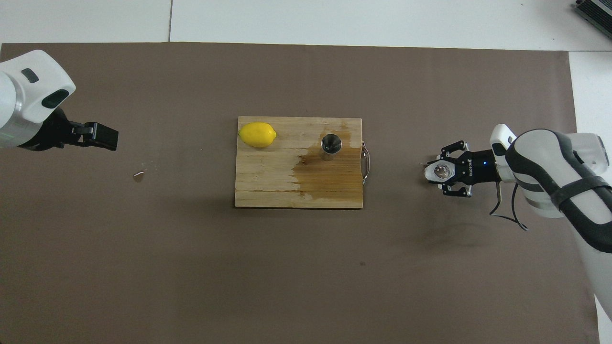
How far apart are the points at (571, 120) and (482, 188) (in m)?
0.320
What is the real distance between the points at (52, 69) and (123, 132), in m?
0.508
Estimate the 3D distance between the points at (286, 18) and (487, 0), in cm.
59.6
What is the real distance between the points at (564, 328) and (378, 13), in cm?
98.0
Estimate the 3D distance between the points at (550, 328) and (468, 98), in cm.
63.1
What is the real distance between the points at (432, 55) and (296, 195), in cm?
55.6
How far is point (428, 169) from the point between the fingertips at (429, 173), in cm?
1.1
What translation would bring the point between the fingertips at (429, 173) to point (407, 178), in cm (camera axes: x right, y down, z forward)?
-5.3, 1.4, 1.2
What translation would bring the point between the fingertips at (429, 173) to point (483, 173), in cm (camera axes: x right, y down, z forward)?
7.3, 0.1, -13.1
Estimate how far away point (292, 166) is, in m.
0.865
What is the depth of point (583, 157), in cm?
60.9
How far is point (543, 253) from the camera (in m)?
0.857
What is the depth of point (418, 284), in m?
0.850
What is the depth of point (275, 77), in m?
0.923
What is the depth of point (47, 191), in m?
0.863
